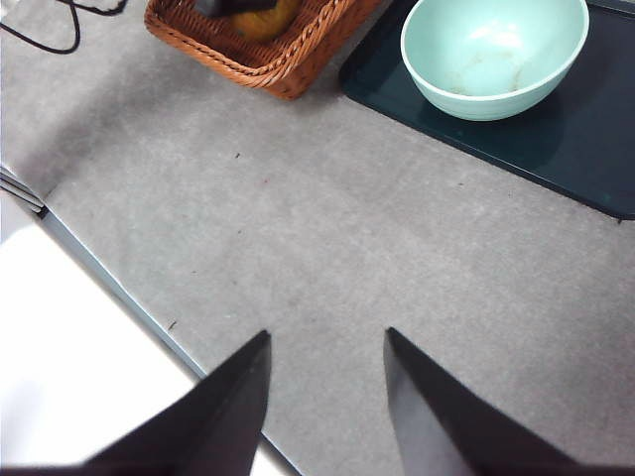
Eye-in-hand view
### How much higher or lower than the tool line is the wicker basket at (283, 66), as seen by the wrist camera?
up by 2.7 inches

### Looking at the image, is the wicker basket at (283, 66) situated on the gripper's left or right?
left

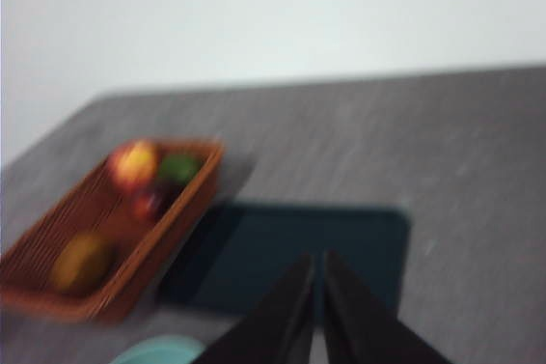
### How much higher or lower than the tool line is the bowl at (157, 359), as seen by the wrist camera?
down by 8.9 inches

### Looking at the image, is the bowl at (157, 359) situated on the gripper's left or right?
left

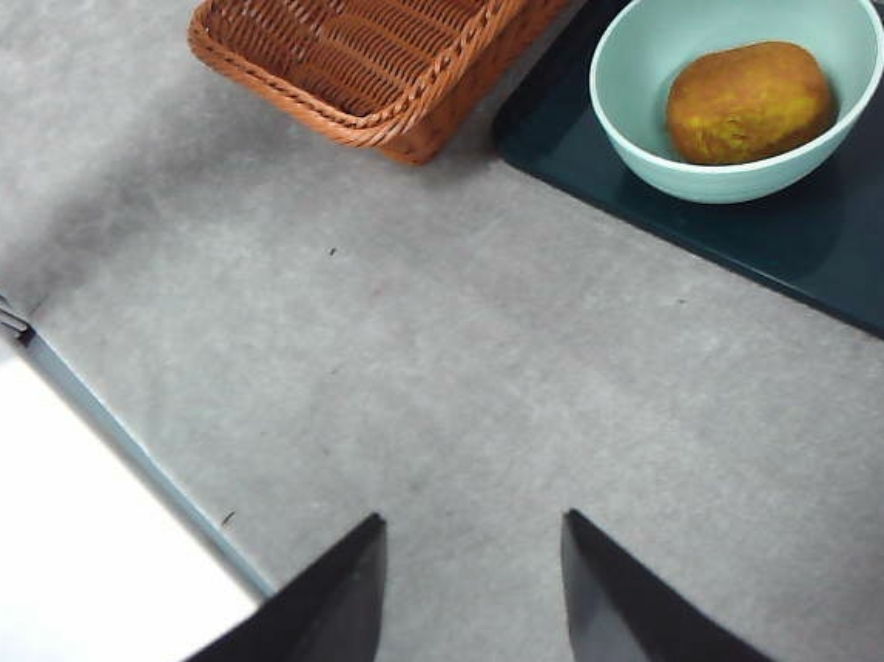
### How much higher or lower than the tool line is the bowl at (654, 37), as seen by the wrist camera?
up by 3.9 inches

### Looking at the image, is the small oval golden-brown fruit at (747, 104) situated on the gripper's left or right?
right

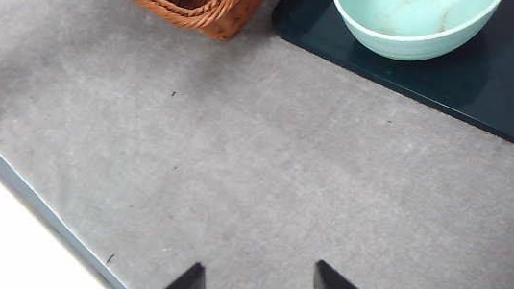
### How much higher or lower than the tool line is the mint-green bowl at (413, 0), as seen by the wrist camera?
up by 2.9 inches

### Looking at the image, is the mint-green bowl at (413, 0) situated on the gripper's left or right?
right

